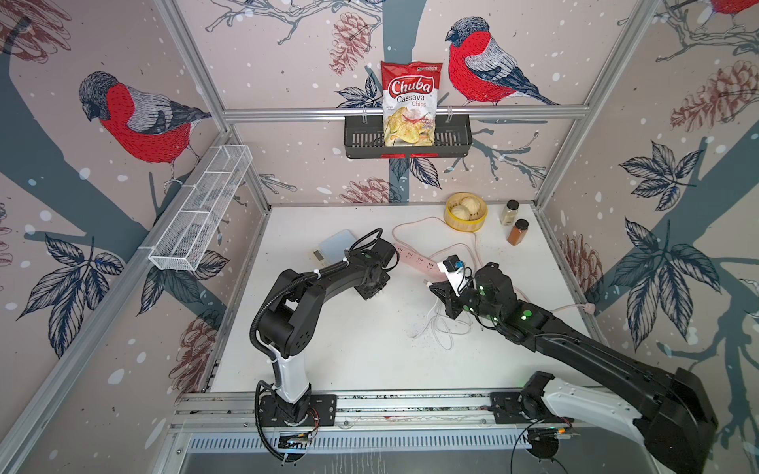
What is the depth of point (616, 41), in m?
0.806
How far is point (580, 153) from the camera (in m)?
1.020
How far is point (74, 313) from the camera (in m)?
0.522
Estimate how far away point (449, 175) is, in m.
1.199
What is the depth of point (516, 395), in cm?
75.9
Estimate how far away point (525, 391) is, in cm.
66.6
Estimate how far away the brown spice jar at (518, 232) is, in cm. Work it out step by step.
Physical span ≈ 11.4 cm
Opposite edges: (511, 245), (525, 219)
Span in pixels = √((525 - 511)² + (245 - 219)²) = 30 px
Focal length ≈ 290 px
Distance from the camera = focal length × physical span / span in pixels = 290 × 11.4 / 30 = 110.2 cm
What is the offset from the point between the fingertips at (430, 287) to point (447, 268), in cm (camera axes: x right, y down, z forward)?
2.5, -6.7, -10.3
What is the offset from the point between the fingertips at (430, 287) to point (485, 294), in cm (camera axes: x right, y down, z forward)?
8.9, -2.1, -17.6
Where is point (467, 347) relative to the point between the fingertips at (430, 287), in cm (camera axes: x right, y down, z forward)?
12.4, 19.7, 8.6
